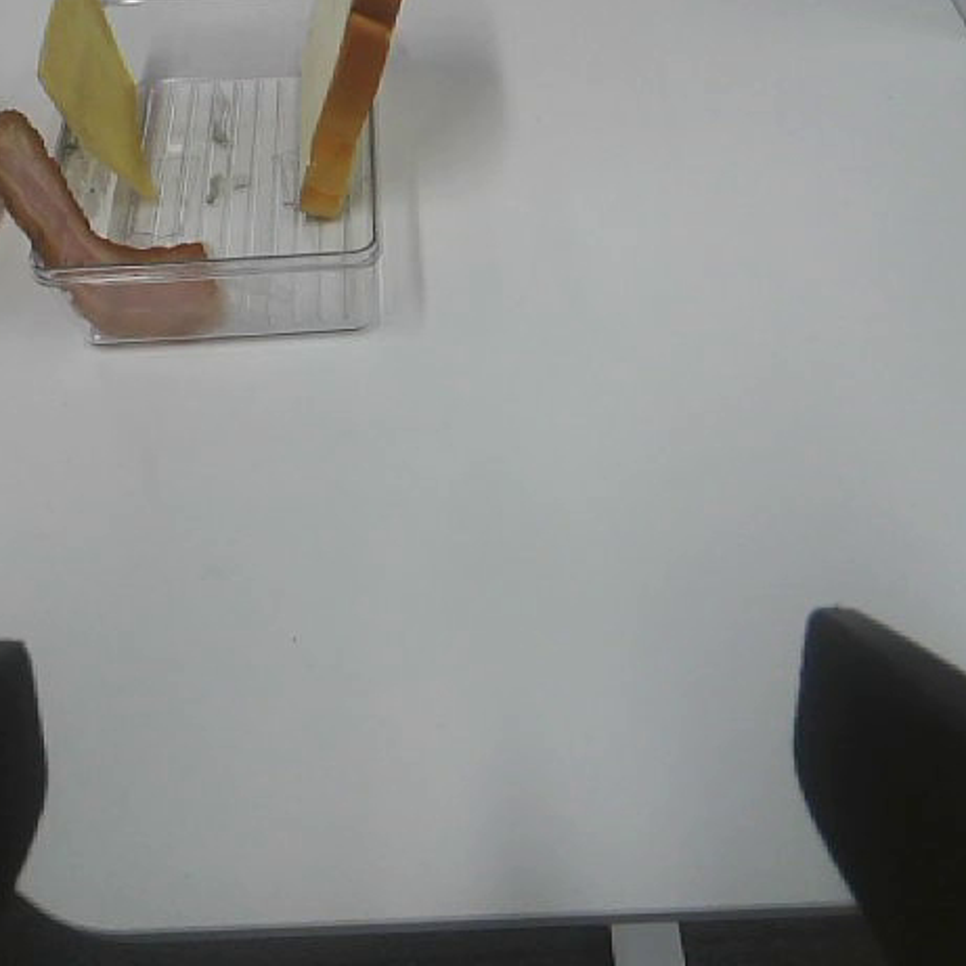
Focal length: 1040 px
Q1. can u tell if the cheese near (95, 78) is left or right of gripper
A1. Left.

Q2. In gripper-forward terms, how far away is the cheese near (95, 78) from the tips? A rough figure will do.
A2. 0.39 metres.

